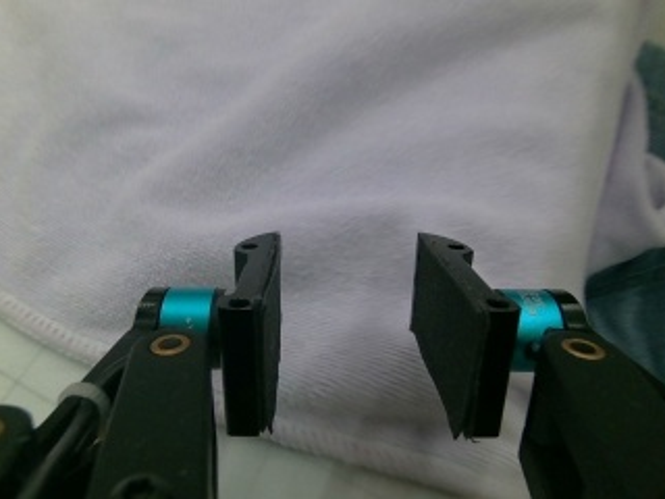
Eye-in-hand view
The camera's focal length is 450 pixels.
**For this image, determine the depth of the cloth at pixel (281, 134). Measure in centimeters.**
16.9 centimeters

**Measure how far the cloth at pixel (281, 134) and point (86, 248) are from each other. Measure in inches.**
3.1 inches

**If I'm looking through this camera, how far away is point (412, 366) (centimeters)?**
11.5 centimeters

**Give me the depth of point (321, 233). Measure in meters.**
0.143 meters

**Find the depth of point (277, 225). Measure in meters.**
0.143 meters

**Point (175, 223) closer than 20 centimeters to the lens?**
Yep

